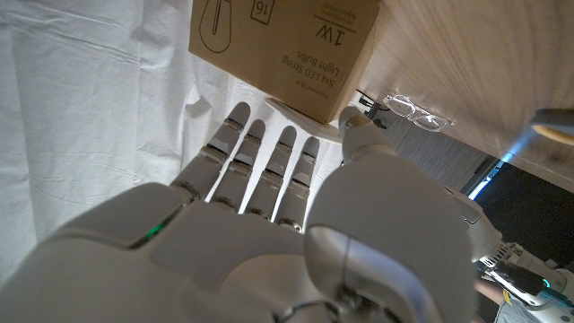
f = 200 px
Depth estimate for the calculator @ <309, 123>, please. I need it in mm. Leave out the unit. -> 157
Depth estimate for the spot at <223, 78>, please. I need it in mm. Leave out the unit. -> 566
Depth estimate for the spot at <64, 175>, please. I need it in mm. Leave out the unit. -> 476
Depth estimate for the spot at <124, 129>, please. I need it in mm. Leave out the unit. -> 502
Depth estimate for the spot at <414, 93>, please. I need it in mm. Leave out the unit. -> 344
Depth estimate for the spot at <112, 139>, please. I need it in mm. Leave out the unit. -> 495
